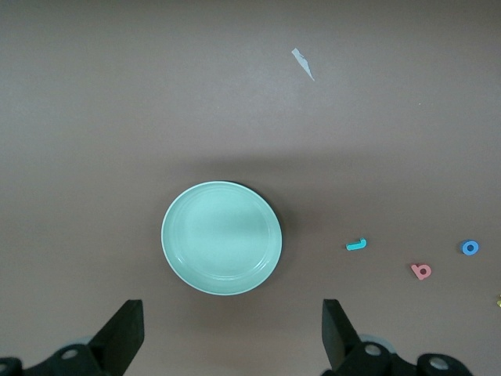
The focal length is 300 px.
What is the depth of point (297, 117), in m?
0.472
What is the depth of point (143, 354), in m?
0.586
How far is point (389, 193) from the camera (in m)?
0.488
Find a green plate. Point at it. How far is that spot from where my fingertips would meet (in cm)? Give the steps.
Where the fingertips would meet: at (233, 306), depth ≈ 16.4 cm
Green plate: at (221, 234), depth ≈ 51.5 cm
Ahead = object depth − fingertip depth = 51.5 − 16.4 = 35.1 cm
Right of the fingertips ≈ -4.2 cm
Down from the fingertips ≈ 1.1 cm
Straight-line distance = √(ahead² + right² + down²) = √(35.1² + (-4.2)² + 1.1²) = 35.4 cm
